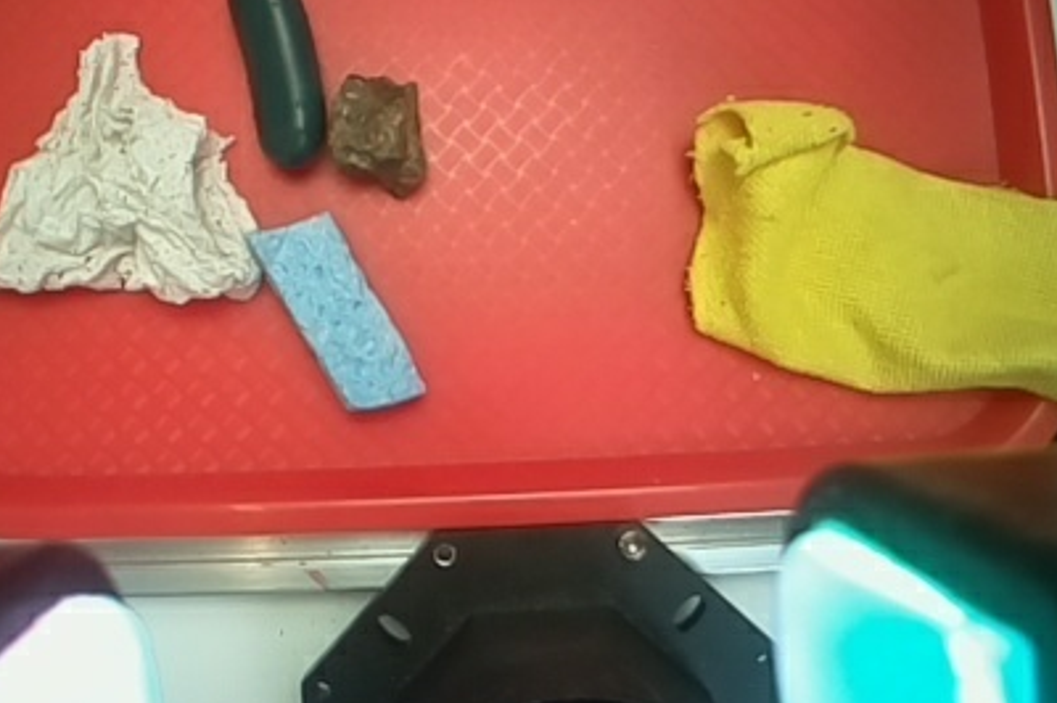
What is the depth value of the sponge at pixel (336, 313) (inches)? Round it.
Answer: 11 in.
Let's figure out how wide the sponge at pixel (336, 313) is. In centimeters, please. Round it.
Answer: 3 cm.
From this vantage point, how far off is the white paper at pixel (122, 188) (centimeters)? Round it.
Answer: 28 cm.
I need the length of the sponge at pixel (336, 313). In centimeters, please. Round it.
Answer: 7 cm.
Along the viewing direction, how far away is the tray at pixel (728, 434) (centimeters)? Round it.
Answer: 29 cm.
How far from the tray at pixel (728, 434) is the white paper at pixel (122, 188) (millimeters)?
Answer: 211 mm.
